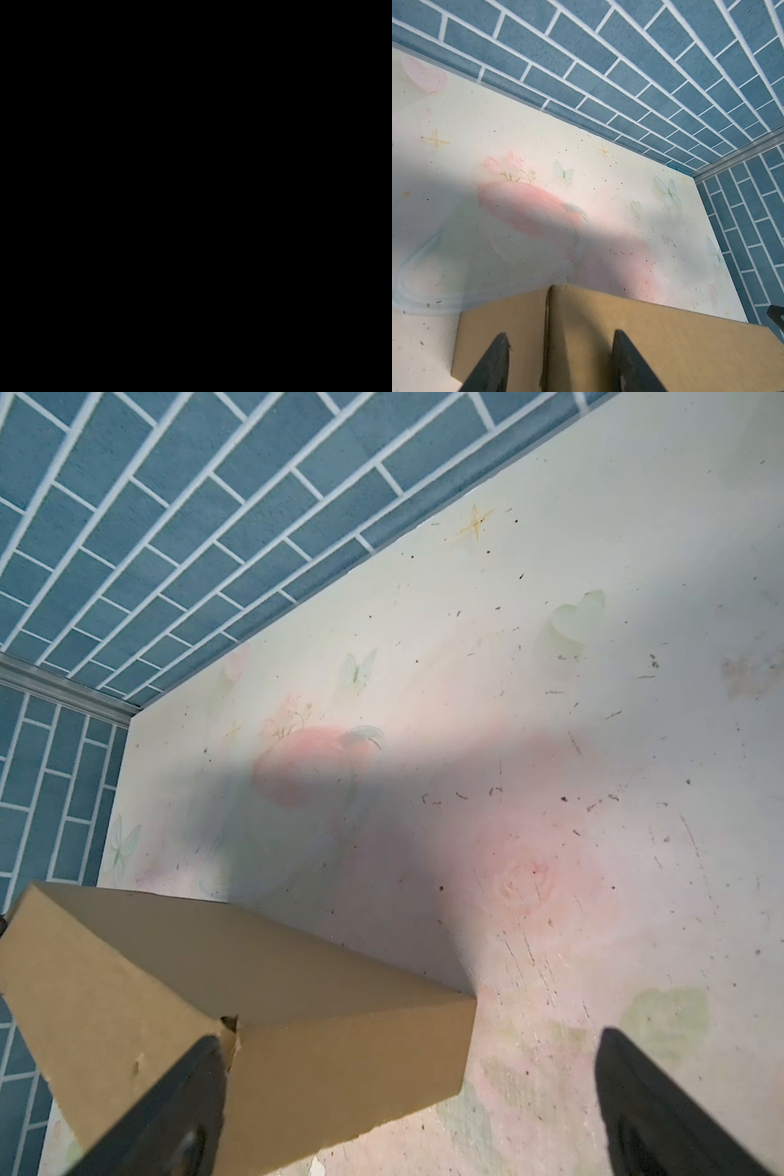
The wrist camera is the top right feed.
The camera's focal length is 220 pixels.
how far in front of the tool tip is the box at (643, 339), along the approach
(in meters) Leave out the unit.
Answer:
0.012
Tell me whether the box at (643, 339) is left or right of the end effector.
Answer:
right
